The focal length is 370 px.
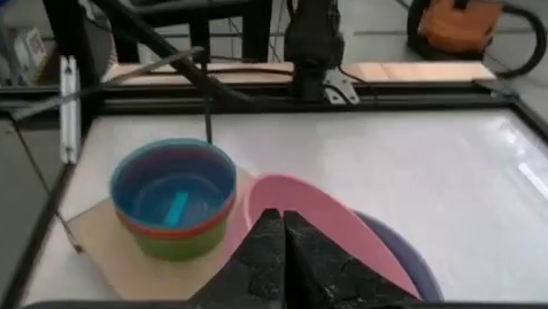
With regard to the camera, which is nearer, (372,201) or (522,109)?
(372,201)

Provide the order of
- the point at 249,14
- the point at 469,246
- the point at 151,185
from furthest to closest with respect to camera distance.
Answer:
1. the point at 249,14
2. the point at 469,246
3. the point at 151,185

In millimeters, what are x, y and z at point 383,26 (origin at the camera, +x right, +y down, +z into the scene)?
(997, -1176, 3517)

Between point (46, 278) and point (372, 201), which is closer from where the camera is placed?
point (46, 278)

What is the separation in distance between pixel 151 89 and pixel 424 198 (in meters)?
0.46

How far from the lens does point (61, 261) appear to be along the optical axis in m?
0.39

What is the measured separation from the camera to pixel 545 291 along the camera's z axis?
426 mm

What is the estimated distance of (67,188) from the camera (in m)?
0.47

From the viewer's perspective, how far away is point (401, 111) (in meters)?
0.66

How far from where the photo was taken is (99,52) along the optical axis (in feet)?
1.83

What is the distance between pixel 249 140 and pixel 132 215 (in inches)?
10.33

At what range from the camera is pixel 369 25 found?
3.53m

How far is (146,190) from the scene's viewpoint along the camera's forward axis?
36.5cm

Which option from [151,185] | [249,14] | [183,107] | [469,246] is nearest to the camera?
[151,185]

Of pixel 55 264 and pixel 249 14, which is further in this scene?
pixel 249 14

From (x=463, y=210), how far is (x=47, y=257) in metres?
0.52

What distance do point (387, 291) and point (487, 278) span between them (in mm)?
447

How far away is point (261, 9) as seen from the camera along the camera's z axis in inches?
36.93

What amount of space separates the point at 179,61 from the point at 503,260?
19.44 inches

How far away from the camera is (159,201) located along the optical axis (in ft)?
1.21

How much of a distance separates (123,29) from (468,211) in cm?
53.6

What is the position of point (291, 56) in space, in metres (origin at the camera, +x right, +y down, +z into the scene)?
(0.026, -0.156, 0.600)

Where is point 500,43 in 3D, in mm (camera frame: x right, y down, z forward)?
(1917, -948, 3305)
